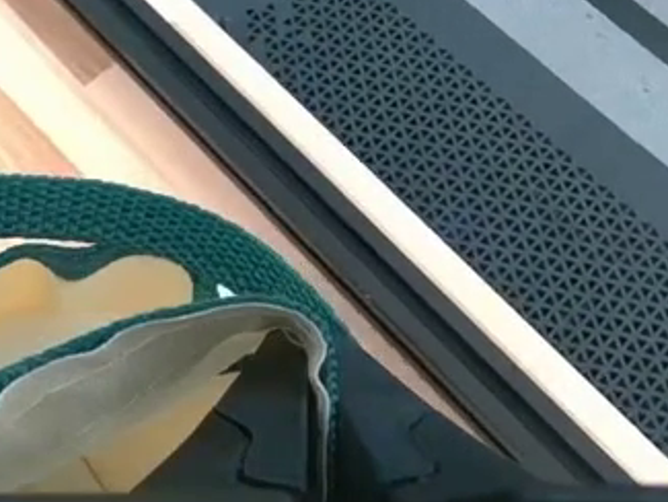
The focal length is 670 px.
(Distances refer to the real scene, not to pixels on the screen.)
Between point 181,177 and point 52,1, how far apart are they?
9.4 centimetres

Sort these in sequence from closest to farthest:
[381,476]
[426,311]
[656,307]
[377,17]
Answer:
1. [381,476]
2. [426,311]
3. [656,307]
4. [377,17]

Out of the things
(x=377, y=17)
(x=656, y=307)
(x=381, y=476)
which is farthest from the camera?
(x=377, y=17)

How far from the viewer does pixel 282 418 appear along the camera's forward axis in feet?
0.237

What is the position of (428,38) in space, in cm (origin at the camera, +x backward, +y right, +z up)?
(-47.9, 6.4, 15.0)

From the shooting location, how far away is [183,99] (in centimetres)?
24.0

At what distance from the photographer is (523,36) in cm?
131.0

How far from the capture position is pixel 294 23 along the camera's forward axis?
0.464m

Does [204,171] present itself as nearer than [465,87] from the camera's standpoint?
Yes

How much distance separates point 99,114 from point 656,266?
35.7 centimetres

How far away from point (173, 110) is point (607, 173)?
12.61 inches

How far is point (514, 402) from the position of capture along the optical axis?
0.229 meters

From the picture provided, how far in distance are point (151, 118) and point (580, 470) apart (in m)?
0.191

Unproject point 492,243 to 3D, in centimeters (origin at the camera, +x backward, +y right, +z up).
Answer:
(-43.1, 9.6, 0.5)

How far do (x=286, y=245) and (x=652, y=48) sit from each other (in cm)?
132.7

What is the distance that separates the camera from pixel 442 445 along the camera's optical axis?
69 millimetres

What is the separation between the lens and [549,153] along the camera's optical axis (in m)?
0.460

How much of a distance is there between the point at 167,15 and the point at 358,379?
0.702ft

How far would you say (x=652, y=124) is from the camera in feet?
4.234

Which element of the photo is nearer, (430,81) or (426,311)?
(426,311)

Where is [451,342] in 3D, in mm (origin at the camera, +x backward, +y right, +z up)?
(-231, 38, -31)

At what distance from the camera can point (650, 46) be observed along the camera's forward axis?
1349 millimetres

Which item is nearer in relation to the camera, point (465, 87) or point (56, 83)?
point (56, 83)
